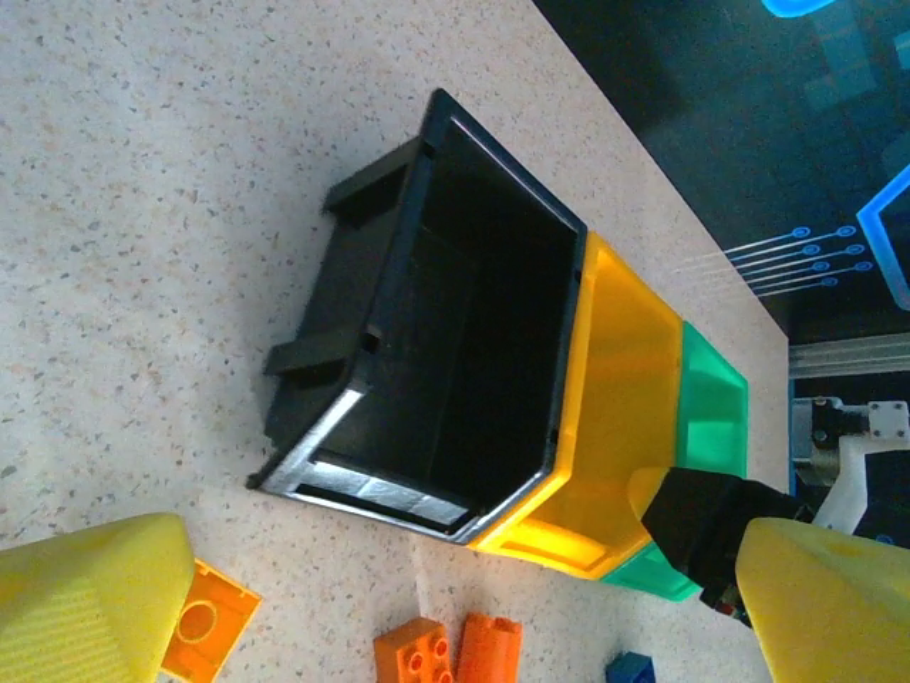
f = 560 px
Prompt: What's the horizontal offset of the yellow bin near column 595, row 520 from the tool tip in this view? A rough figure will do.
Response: 8 centimeters right to line up with the yellow bin near column 595, row 520.

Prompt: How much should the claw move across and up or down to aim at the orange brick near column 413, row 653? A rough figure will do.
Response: It needs 2 centimeters left and 18 centimeters down.

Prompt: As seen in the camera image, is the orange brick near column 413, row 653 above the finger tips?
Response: No.

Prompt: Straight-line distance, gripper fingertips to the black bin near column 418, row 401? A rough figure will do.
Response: roughly 21 centimeters

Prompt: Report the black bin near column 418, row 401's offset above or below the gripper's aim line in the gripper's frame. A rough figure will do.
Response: In gripper coordinates, the vertical correction needed to align with the black bin near column 418, row 401 is 10 centimeters down.

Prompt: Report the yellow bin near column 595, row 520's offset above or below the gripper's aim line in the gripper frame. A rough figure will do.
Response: In the gripper's own frame, the vertical correction needed to align with the yellow bin near column 595, row 520 is 17 centimeters down.

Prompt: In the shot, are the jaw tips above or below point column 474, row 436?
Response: The jaw tips appear below point column 474, row 436 in the shot.

